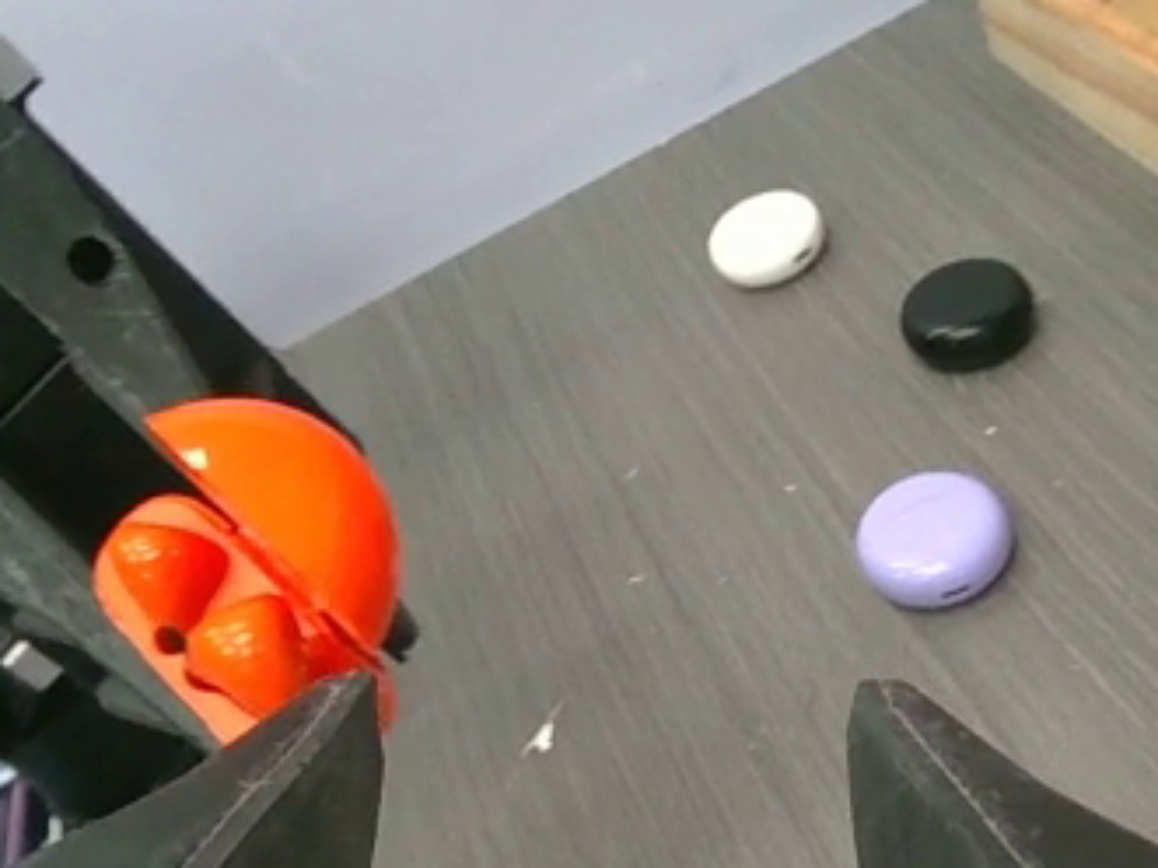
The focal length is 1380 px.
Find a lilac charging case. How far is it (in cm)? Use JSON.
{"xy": [935, 540], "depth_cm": 43.2}
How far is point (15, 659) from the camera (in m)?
0.42
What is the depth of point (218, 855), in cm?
9.4
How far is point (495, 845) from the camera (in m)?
0.44
